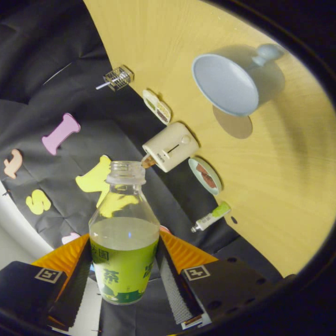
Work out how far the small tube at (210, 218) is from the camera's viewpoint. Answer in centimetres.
65.4 cm

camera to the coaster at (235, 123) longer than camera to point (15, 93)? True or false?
false

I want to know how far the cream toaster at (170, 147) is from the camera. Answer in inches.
19.8 in

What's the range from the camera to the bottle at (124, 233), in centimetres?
9.6 cm

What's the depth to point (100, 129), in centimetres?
75.5 cm

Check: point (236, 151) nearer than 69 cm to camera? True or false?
true

